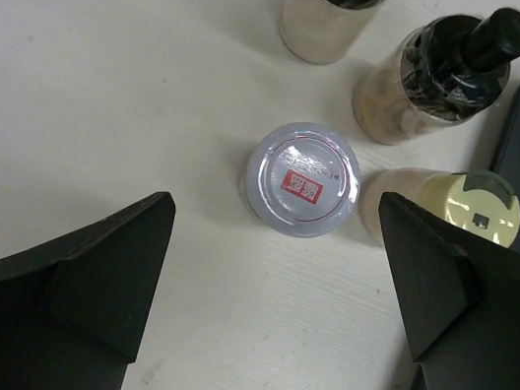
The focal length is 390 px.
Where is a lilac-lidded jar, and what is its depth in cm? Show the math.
Pixel: (302, 179)
Edges: (262, 140), (344, 221)
Apparent size = √((344 - 262)² + (221 - 140)²) = 115 px
Real size ≈ 6.1 cm
Distance from the camera = focal length · real size / apparent size = 390 · 6.1 / 115 = 20.7 cm
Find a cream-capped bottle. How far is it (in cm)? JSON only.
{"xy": [442, 208], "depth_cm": 20.3}
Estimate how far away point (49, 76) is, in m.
0.277
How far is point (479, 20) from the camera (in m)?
0.205
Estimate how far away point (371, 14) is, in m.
0.240
